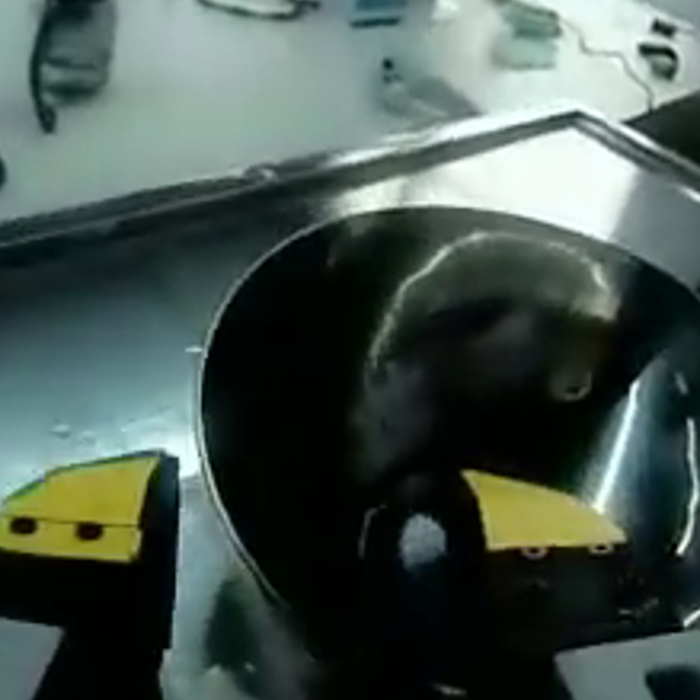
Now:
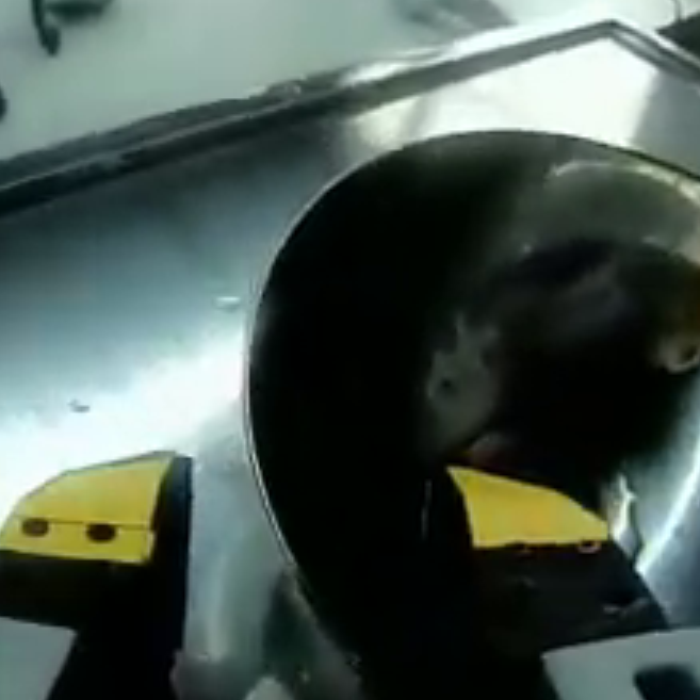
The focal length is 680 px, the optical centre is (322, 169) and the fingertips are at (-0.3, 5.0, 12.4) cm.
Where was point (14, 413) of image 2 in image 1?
[14, 442]
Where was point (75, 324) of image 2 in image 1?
[68, 367]
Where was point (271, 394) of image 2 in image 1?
[224, 425]
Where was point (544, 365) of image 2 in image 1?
[473, 407]
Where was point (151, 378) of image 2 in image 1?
[133, 416]
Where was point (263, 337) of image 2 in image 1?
[216, 373]
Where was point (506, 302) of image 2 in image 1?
[435, 348]
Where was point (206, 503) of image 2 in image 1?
[184, 509]
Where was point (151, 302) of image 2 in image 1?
[136, 351]
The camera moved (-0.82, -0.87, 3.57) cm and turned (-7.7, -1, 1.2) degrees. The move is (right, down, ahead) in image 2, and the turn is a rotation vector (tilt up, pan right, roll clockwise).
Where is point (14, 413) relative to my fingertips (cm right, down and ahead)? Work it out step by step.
Match in image 1: (14, 442)
Lens distortion: too large to triangulate
Estimated depth ≈ 19.8 cm
Right of the camera ≈ -10.2 cm
Down from the camera ≈ 8.1 cm
From the fingertips = (right, down, depth) − fingertips = (-10.2, 8.1, 19.8) − (-0.3, 5.0, 12.4) = (-9.9, 3.1, 7.4) cm
Would the fingertips close on that exact spot? no
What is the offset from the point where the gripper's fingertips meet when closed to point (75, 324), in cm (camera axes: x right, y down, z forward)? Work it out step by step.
Match in image 1: (68, 367)
Lens distortion: too large to triangulate
Estimated depth ≈ 23.4 cm
Right of the camera ≈ -9.1 cm
Down from the camera ≈ 5.7 cm
From the fingertips = (right, down, depth) − fingertips = (-9.1, 5.7, 23.4) − (-0.3, 5.0, 12.4) = (-8.8, 0.7, 11.0) cm
Would the fingertips close on that exact spot? no
